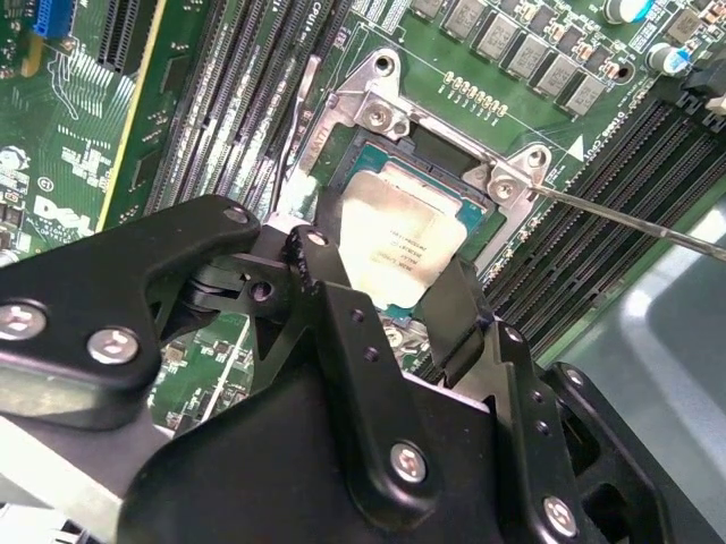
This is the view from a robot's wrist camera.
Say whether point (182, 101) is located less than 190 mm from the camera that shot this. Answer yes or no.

Yes

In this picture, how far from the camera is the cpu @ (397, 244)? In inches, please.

I'd estimate 6.0 in.

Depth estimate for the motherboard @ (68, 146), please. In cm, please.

I'd say 14.5 cm.

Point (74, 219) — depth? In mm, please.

It's 159 mm away.

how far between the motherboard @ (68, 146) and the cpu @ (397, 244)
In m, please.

roughly 0.113 m

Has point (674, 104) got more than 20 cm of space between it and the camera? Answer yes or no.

No

